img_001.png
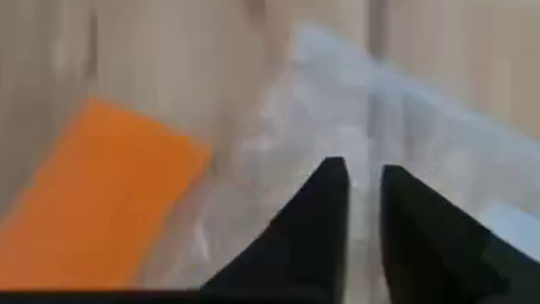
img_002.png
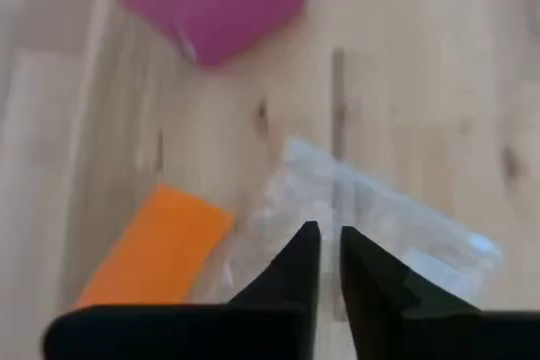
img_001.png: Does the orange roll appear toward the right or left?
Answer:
Left
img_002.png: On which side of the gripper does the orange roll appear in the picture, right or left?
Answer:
Left
